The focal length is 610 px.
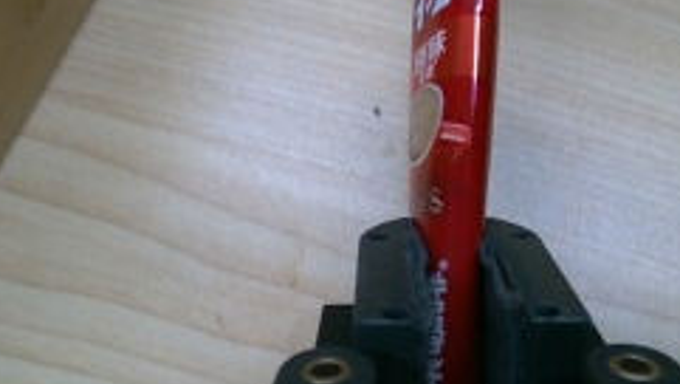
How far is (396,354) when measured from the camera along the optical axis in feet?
0.243

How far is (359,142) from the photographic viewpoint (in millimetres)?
143

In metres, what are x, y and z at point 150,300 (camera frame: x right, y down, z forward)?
(-0.039, 0.023, 0.132)

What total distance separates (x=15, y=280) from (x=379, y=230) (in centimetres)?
8.4

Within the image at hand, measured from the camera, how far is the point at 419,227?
9.6 cm

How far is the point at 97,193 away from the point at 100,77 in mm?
31

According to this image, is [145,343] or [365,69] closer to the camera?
[145,343]

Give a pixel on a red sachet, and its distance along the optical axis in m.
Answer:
(450, 111), 0.091 m

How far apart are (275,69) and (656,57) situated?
0.094m

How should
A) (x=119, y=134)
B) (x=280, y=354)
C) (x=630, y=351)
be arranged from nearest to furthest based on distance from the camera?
(x=630, y=351) → (x=280, y=354) → (x=119, y=134)

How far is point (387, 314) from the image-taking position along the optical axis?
2.99 inches

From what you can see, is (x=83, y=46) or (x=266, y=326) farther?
(x=83, y=46)

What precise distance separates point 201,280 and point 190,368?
0.060 ft

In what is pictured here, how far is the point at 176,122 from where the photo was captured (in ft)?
0.489

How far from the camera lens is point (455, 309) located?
8.9 centimetres

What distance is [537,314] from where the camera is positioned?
73 millimetres

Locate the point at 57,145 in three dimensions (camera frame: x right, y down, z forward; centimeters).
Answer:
(-6.5, -1.1, 14.9)

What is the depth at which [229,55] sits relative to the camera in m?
0.156
